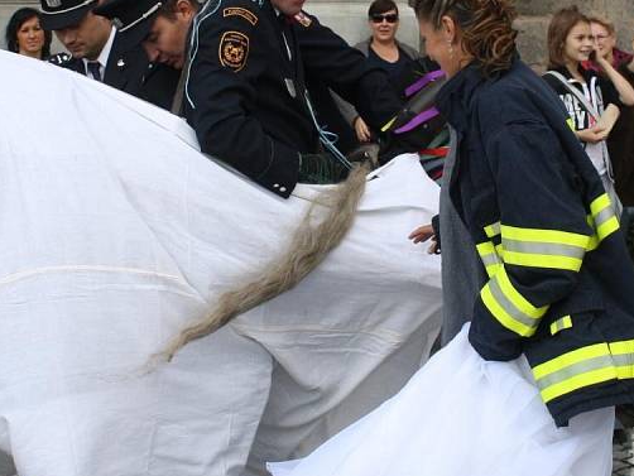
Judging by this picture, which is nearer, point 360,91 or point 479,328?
point 479,328

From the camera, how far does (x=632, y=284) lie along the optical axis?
4.08 m

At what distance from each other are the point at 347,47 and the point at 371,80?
0.48 feet

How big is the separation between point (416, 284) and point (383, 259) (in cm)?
14

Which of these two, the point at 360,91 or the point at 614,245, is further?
the point at 360,91

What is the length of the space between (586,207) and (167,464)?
1.41 meters

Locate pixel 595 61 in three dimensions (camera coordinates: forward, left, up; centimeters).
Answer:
(916, -149, 95)

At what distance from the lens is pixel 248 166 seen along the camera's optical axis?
4.85 metres

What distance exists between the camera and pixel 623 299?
4063mm

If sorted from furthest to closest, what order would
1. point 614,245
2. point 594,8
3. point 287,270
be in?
point 594,8 > point 287,270 > point 614,245

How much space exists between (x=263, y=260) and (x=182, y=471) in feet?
2.08

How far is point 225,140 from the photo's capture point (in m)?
4.81

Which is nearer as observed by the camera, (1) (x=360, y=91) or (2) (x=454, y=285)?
(2) (x=454, y=285)

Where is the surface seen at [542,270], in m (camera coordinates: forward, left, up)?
(3.92, -0.52, -0.08)

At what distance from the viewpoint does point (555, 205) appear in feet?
12.9

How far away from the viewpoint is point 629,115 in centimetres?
924

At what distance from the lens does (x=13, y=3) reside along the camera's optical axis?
9.40m

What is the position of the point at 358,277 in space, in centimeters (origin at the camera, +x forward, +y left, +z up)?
(499, -12, -11)

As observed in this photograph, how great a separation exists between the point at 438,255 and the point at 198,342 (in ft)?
2.50

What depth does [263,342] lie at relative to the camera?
4.95 metres

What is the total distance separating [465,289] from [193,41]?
3.92ft

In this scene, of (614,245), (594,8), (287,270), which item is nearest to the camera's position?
(614,245)

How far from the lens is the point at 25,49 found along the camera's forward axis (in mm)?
8905
